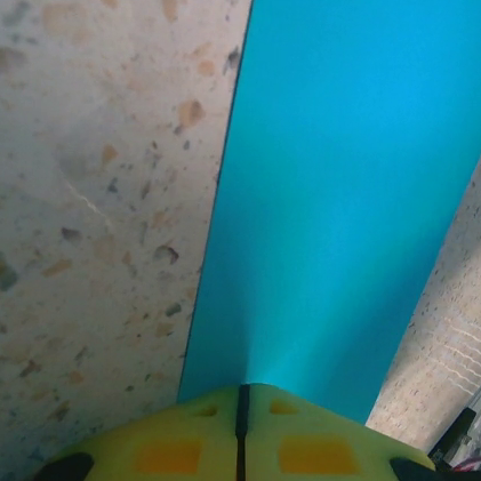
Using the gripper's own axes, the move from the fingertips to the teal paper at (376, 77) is 24 mm to the right, 63 mm up and 18 mm forward.
